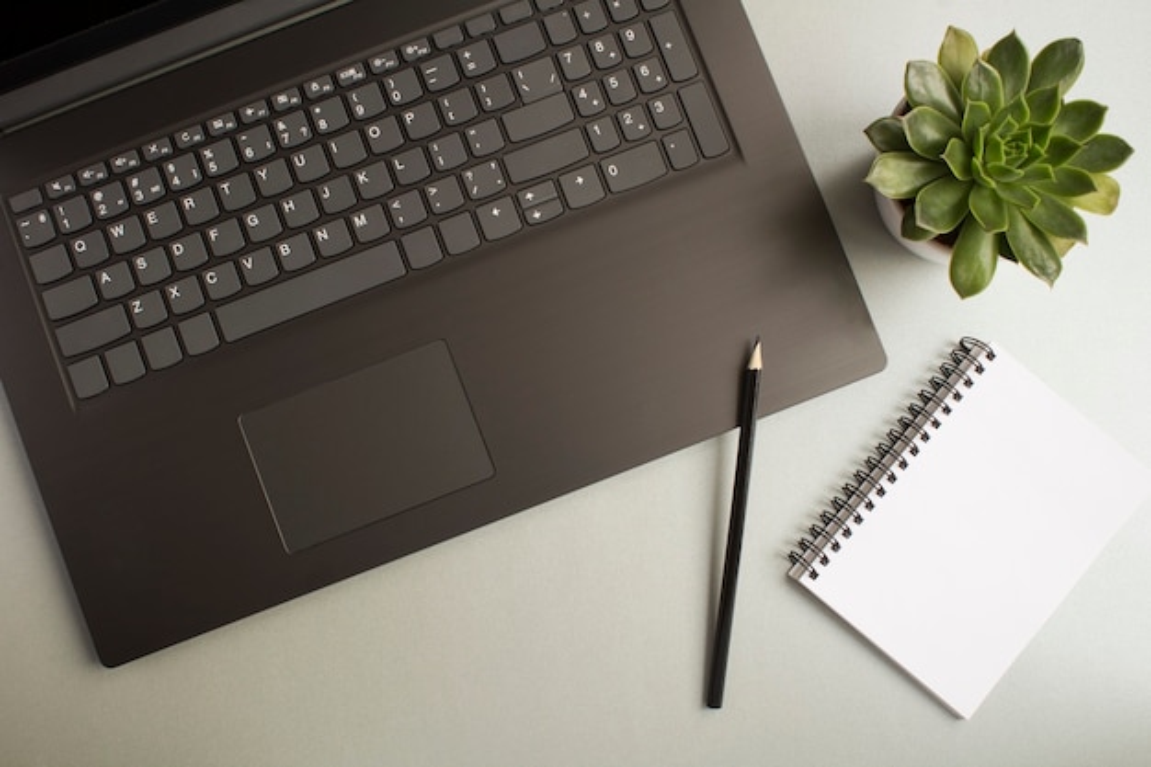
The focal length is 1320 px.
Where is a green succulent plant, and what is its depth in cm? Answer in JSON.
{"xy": [997, 157], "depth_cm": 56.3}
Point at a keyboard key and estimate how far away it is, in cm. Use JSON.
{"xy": [309, 291], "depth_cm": 62.0}
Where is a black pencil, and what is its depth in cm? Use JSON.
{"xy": [734, 530], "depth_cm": 62.5}
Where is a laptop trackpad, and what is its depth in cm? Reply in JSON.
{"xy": [366, 446], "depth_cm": 62.2}
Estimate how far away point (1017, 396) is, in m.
0.634
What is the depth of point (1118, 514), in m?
0.632
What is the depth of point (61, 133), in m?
0.633
